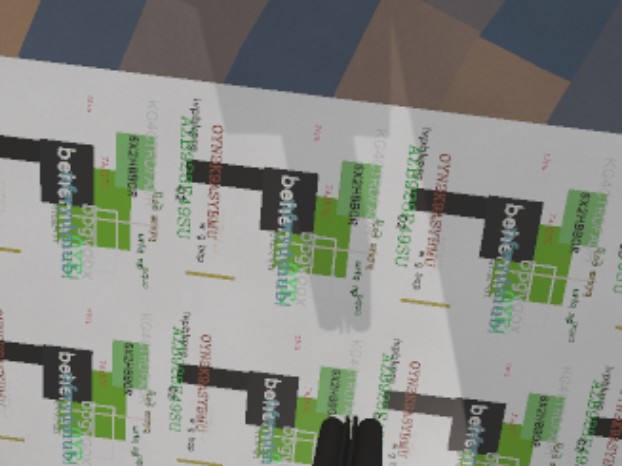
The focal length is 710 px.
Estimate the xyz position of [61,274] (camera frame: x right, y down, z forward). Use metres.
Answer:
(-0.061, 0.010, 0.185)

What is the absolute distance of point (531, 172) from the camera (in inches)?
6.32

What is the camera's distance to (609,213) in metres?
0.16

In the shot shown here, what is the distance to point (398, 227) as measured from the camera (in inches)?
6.65

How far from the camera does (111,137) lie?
0.17 m

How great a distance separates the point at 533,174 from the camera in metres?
0.16

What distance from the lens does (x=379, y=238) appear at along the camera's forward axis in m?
0.17

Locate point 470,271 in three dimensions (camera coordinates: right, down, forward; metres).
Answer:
(0.039, 0.009, 0.169)

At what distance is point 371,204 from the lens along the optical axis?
16.8 cm

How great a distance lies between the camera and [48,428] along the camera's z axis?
19.8 cm

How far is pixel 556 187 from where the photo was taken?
0.16 m
